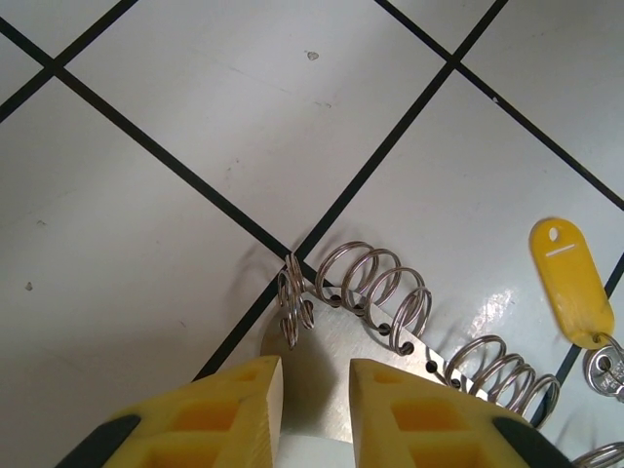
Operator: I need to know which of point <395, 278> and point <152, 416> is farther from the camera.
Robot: It's point <395, 278>.
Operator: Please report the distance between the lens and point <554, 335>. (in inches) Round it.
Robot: 5 inches.
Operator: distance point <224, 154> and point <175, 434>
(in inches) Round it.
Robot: Roughly 4 inches.
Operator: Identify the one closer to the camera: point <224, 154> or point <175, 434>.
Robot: Point <175, 434> is in front.
